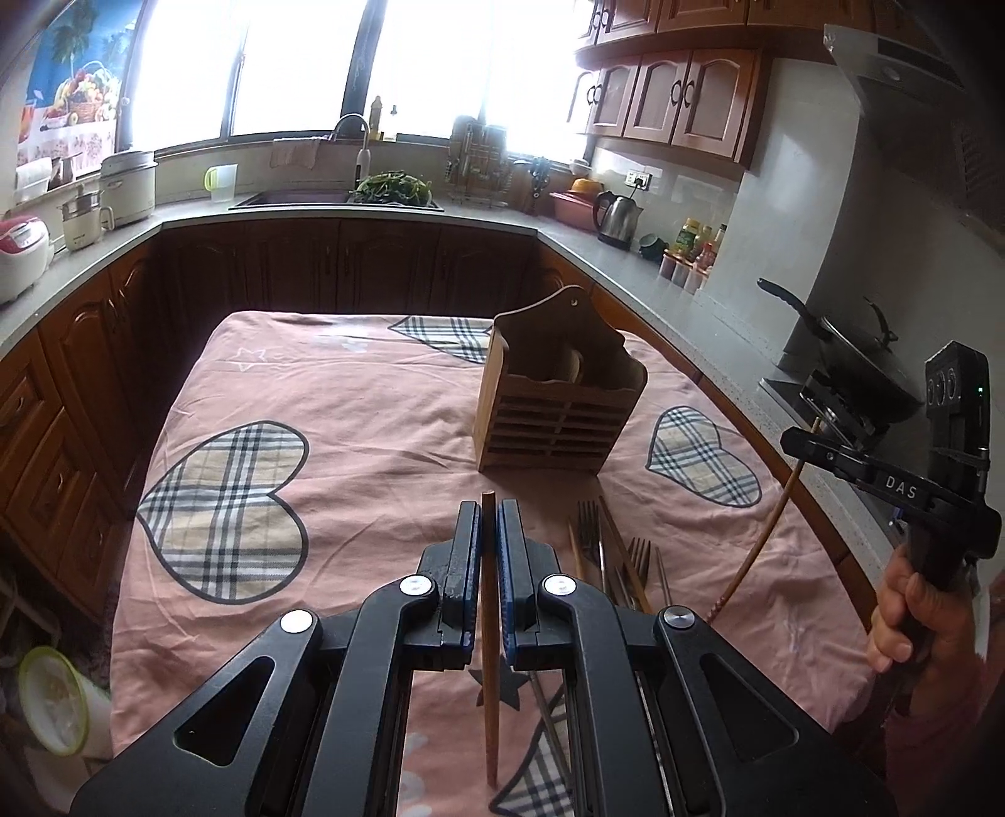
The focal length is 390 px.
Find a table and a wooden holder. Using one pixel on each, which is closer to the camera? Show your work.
Table: pixel (377, 403), depth ≈ 43.9 cm
Wooden holder: pixel (556, 403), depth ≈ 35.1 cm
Depths: 35.1 < 43.9
Closer: wooden holder
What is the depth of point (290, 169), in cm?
133.9
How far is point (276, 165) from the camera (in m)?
1.30
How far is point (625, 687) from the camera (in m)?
0.05
